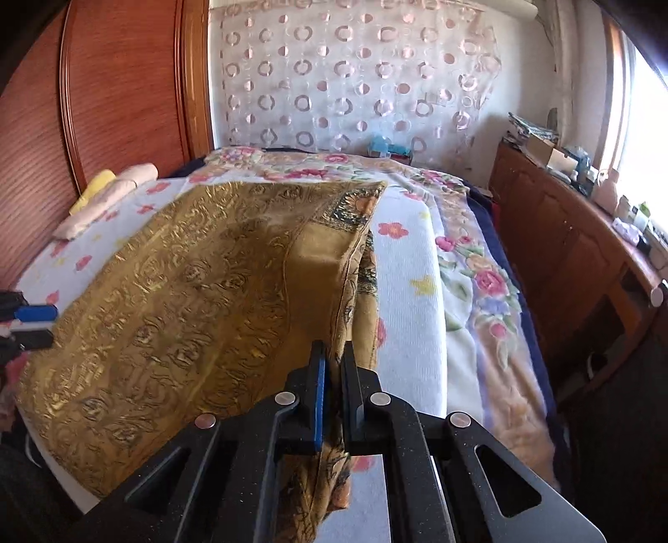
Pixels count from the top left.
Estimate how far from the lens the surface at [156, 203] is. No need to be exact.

About 354 millimeters.

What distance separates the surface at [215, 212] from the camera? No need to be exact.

It's roughly 269 millimeters from the lens.

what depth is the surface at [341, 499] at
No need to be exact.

Maybe 88 millimeters.

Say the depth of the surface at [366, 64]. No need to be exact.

It's roughly 1362 millimeters from the lens.

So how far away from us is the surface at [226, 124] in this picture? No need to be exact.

I'd say 1859 millimeters.

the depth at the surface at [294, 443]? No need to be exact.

Close to 67 millimeters.

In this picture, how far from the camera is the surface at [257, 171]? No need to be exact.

About 1130 millimeters from the camera.

